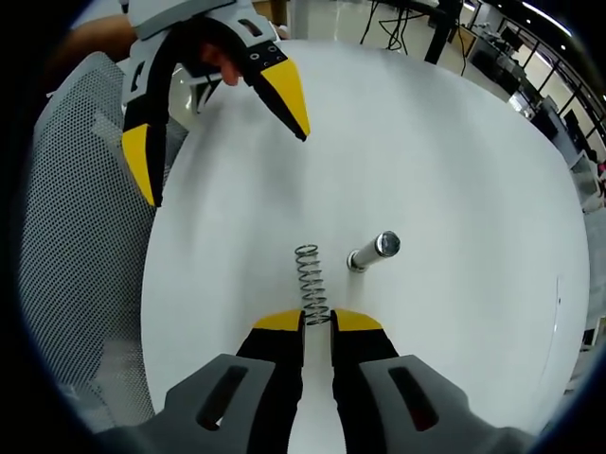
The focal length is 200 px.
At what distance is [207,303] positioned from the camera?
127 millimetres

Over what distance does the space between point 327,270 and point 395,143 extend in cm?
14.0

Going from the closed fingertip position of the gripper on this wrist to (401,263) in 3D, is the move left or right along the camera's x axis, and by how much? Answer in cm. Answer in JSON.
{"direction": "right", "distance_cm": 6.5}

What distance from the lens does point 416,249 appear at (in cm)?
14.1

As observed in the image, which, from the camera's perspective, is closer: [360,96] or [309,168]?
[309,168]

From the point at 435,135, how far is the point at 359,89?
109 mm

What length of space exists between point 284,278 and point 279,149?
111 millimetres

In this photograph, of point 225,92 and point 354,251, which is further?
point 225,92

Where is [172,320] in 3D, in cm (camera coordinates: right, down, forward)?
(-11.1, 7.8, 12.0)

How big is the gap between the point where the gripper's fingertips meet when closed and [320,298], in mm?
12

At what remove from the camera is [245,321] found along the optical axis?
12.3cm

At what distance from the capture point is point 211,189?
0.516ft

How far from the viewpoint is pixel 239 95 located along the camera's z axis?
203 mm

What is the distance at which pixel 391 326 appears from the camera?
122 millimetres

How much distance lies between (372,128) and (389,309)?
0.169 m

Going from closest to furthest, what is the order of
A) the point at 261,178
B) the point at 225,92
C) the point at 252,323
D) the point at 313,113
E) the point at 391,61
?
the point at 252,323, the point at 261,178, the point at 313,113, the point at 225,92, the point at 391,61

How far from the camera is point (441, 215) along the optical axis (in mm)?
151

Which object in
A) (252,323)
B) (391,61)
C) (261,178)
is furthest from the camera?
(391,61)

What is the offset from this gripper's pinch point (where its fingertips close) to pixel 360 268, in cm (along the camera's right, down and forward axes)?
(3.0, -3.1, 0.7)

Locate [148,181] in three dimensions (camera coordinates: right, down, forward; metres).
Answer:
(-0.089, -0.023, 0.082)

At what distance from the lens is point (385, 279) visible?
134 millimetres

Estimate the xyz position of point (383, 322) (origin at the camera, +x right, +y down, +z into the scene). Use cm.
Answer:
(5.2, 7.0, 12.4)

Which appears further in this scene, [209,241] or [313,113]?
[313,113]

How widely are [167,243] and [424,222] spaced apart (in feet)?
0.723

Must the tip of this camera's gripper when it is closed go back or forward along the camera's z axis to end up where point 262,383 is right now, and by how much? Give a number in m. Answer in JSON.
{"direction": "back", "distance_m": 0.082}

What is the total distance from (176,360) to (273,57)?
23.0cm

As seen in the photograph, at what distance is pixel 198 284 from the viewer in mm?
131
